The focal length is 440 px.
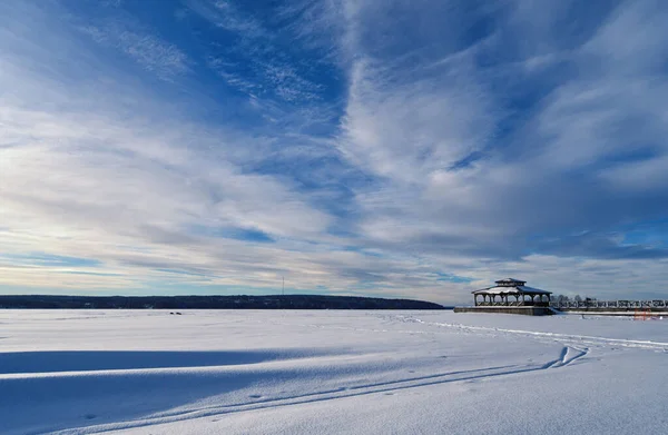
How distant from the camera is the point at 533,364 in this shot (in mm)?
8094

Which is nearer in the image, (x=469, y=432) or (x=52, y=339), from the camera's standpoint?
(x=469, y=432)

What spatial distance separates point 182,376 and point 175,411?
4.54ft

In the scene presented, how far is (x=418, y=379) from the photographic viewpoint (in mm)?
6645

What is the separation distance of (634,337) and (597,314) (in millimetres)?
27496

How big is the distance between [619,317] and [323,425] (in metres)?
36.2

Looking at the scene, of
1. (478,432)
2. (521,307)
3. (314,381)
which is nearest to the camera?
(478,432)

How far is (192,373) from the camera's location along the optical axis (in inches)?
259

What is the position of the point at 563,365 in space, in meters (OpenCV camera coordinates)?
(4.12, 2.65, 7.92)

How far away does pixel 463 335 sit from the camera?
1513 cm

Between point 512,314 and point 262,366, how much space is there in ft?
121

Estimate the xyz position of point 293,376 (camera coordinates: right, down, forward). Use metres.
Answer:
(-0.62, 2.43, 6.75)

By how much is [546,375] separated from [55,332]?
16.4m

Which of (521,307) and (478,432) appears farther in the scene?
(521,307)

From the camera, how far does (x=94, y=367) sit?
290 inches

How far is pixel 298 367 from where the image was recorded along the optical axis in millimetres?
7270

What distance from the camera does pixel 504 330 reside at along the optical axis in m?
18.0

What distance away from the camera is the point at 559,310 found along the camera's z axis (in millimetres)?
43688

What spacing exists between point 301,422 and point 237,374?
2.77m

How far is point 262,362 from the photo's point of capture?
8.45 meters

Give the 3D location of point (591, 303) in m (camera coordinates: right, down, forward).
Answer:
(25.01, 8.32, 42.94)

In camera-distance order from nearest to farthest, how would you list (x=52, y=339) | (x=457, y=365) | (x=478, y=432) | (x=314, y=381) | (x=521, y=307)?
1. (x=478, y=432)
2. (x=314, y=381)
3. (x=457, y=365)
4. (x=52, y=339)
5. (x=521, y=307)
